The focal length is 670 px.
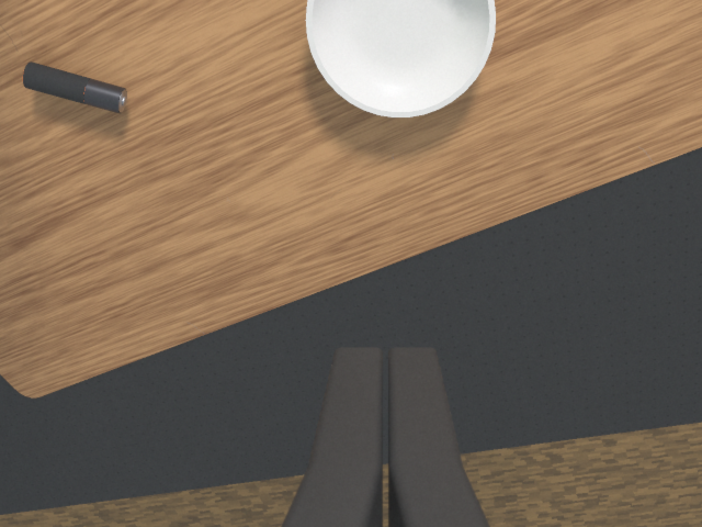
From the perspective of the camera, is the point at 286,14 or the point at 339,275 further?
the point at 339,275

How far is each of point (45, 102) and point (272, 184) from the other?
5.21 inches

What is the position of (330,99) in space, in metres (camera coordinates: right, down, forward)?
(-0.011, -0.091, 0.370)

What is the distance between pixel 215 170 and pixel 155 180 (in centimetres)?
3.8

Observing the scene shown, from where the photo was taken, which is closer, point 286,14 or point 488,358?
point 286,14

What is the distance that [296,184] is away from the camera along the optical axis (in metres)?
0.400

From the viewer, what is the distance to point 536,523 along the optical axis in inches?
78.76

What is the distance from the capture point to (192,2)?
0.347 metres

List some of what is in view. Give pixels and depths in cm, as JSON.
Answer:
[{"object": "battery", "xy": [75, 87], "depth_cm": 36.2}, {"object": "bowl", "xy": [400, 51], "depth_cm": 34.9}]

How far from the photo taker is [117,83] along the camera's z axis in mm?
374

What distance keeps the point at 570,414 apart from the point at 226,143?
31.5 centimetres

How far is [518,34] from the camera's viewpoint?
1.128 feet

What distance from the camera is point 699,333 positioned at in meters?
0.443

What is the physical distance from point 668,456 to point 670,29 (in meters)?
1.766

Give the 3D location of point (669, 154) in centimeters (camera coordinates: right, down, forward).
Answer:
(18.3, -6.3, 37.4)

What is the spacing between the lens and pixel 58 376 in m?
0.498

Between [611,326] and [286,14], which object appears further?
[611,326]

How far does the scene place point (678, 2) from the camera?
0.330 metres
